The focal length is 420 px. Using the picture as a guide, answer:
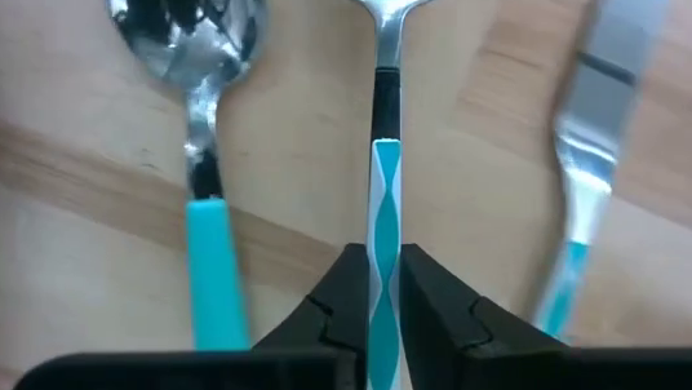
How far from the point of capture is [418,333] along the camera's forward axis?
0.288 ft

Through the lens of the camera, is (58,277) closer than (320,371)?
No

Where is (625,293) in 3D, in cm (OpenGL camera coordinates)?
(8.7, -3.1, -12.9)

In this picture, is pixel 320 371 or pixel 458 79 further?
pixel 458 79

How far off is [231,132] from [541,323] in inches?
4.12

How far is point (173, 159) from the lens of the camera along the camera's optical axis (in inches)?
4.66

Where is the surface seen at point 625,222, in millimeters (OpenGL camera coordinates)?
(84, -8, -124)

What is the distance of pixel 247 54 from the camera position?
0.106 meters

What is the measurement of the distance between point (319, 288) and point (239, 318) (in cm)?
4.7

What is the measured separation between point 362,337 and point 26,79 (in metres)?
0.114

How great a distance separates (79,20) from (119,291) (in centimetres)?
7.7

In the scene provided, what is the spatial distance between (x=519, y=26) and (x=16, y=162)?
0.472ft

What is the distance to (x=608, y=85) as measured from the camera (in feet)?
0.375

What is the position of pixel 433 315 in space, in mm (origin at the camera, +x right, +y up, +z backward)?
(16, -22, -77)

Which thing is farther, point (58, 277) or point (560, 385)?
point (58, 277)

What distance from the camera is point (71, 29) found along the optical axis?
11.1cm

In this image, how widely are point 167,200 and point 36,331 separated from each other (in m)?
0.060

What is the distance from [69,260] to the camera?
125 millimetres

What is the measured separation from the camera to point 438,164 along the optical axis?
0.392ft

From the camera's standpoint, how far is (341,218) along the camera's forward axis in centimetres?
12.3

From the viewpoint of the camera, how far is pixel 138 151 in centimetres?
11.8
